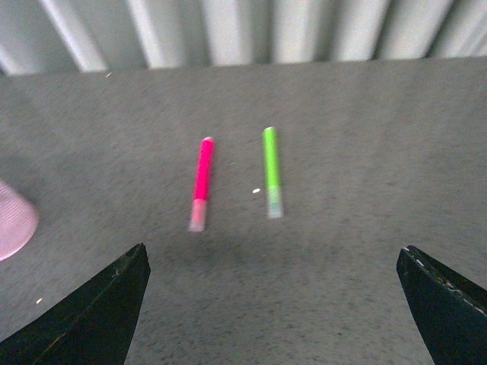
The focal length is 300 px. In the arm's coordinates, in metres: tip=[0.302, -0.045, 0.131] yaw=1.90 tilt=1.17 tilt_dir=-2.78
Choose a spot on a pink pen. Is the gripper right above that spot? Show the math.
Pink pen: at (202, 186)
Spot straight below the gripper: (268, 352)
Offset right in the image ≈ -0.072 m
Offset up in the image ≈ 0.173 m
Image right, in the arm's axes = (cos(yaw), sin(yaw)) = (cos(1.90), sin(1.90)) = (-0.323, 0.946)
Image up, in the arm's axes = (-sin(yaw), cos(yaw)) = (-0.946, -0.323)
Move = offset right * image right + offset up * image up = -0.072 * (-0.323, 0.946) + 0.173 * (-0.946, -0.323) = (-0.140, -0.124) m
Goal = tip + move = (0.302, -0.045) + (-0.140, -0.124) = (0.162, -0.169) m
Length of the move = sqrt((-0.140)^2 + (-0.124)^2) = 0.187 m
Lined up (within 0.02 m)? 0.187 >= 0.02, so no
